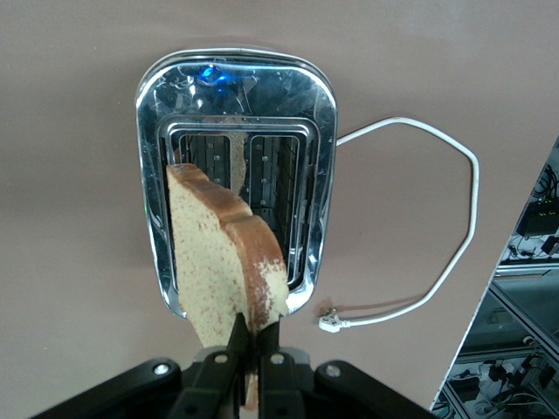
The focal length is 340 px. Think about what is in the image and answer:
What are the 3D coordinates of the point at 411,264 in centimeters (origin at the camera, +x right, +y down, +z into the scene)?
(22.3, 9.3, 57.9)

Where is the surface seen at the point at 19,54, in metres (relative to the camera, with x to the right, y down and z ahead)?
(-0.277, -0.165, 0.354)

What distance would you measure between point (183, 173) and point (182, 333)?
0.448 m

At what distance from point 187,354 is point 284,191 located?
42.4cm

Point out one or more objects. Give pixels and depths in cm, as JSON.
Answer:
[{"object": "bread", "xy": [226, 253], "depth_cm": 15.0}, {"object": "toaster", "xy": [235, 96], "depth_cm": 23.5}]

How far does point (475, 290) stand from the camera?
63.4cm

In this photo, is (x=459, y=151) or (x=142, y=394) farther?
(x=459, y=151)

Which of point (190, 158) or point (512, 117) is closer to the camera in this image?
point (190, 158)

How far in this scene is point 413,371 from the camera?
725mm

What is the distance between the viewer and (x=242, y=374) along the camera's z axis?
126 millimetres

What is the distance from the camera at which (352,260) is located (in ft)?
1.818

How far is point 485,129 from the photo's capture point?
0.480m

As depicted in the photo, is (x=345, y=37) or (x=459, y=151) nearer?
(x=345, y=37)

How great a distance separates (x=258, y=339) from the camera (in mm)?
139

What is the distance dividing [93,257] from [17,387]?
308 millimetres

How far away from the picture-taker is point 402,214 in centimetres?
52.7

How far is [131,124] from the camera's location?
0.404 metres

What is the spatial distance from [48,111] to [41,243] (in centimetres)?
18.4
